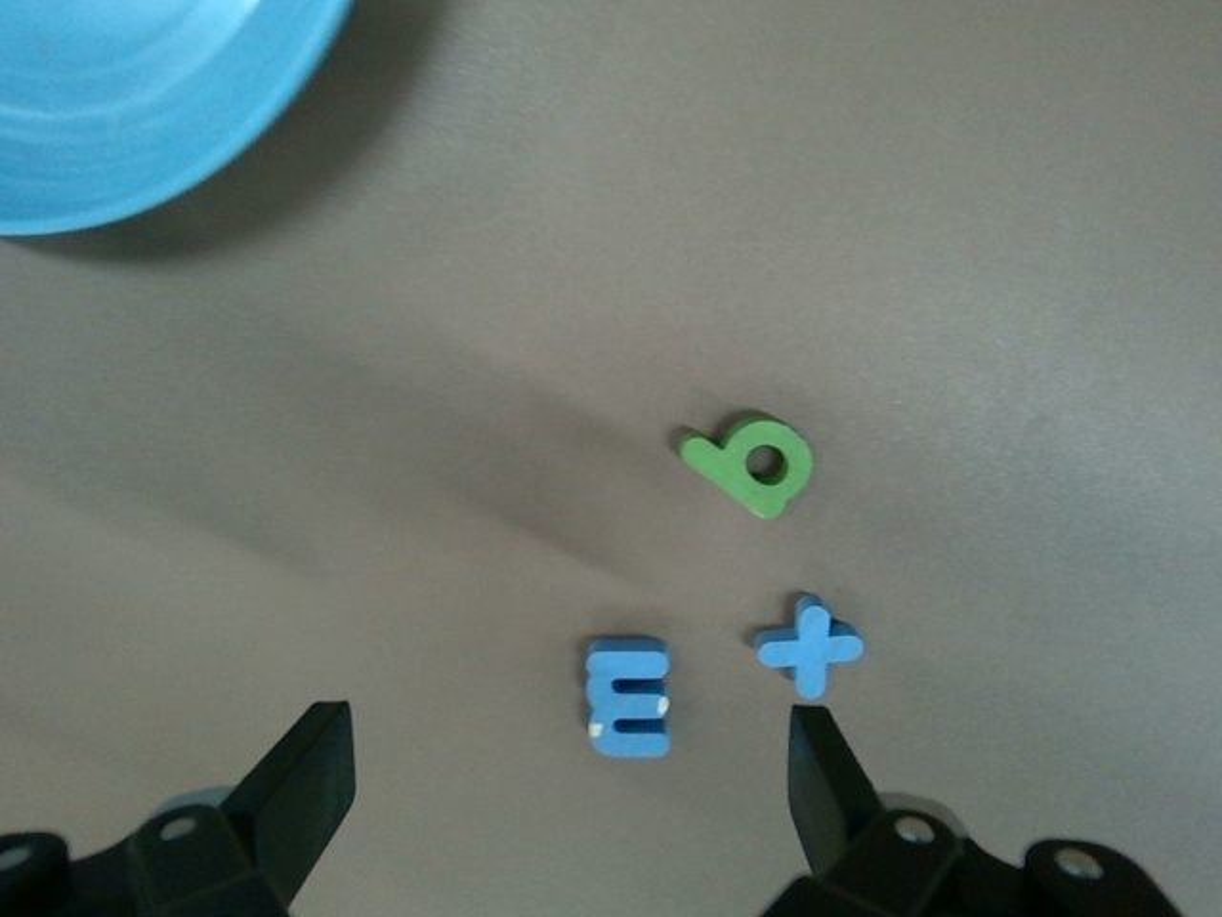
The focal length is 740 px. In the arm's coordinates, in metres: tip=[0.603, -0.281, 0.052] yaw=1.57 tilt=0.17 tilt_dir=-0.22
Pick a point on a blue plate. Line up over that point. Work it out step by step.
Blue plate: pixel (128, 96)
Spot straight below the gripper: (589, 626)
Offset right in the image ~ -0.106 m
Offset up in the image ~ 0.145 m
Image right, in the arm's axes = (cos(yaw), sin(yaw)) = (cos(1.57), sin(1.57)) = (0.001, 1.000)
Image up, in the arm's axes = (-sin(yaw), cos(yaw)) = (-1.000, 0.001)
Move = offset right * image right + offset up * image up = -0.106 * (0.001, 1.000) + 0.145 * (-1.000, 0.001) = (-0.145, -0.106) m
Target = tip + move = (0.603, -0.281) + (-0.145, -0.106) = (0.458, -0.387) m
Length of the move = sqrt((-0.145)**2 + (-0.106)**2) = 0.180 m
Already lined up (within 0.02 m)? 0.180 >= 0.02, so no
